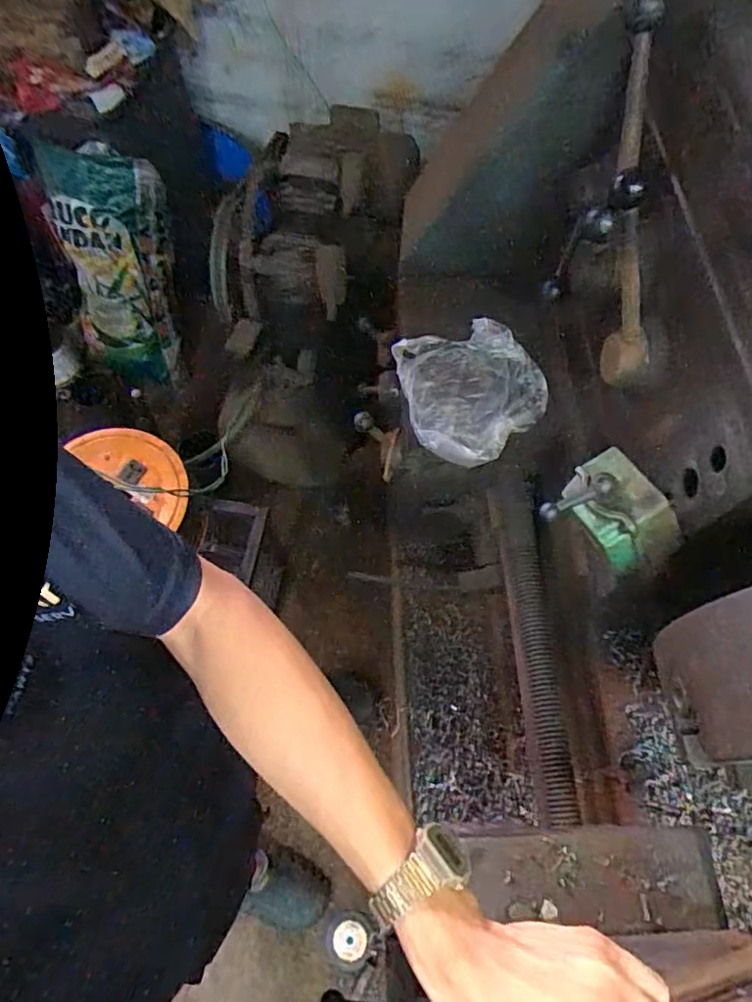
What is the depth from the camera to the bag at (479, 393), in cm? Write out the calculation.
Edges: (433, 335), (471, 469)
Physical size parallel to the image plane ≈ 20.3 cm
Apparent size = √((471 − 433)² + (469 − 335)²) = 139 px
Focal length ≈ 590 px
Distance from the camera = focal length × physical size / apparent size = 590 × 20.3 / 139 = 86.2 cm
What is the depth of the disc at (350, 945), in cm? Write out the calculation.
Edges: (350, 911), (350, 972)
Physical size parallel to the image plane ≈ 12.6 cm
Apparent size = 972 − 911 = 61 px
Distance from the camera = focal length × physical size / apparent size = 590 × 12.6 / 61 = 121.9 cm
